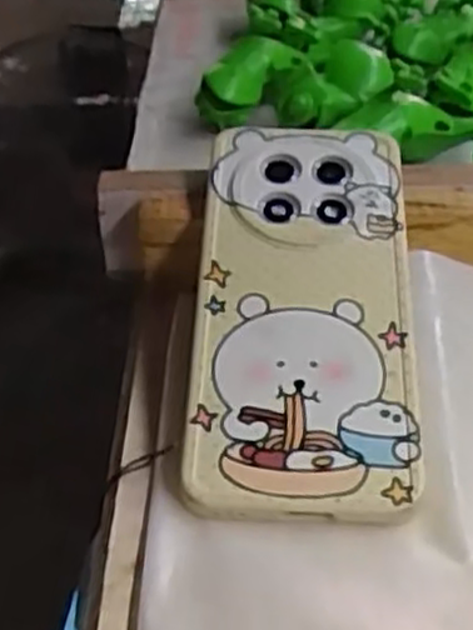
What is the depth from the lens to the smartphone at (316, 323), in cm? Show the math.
Edges: (314, 130), (301, 515)
True size parallel to the image plane ~ 13.8 cm
Size in pixels = sqrt((314 - 301)**2 + (515 - 130)**2) = 385 px
Focal length ~ 860 px
Distance from the camera = focal length * true size / size in pixels = 860 * 13.8 / 385 = 30.8 cm
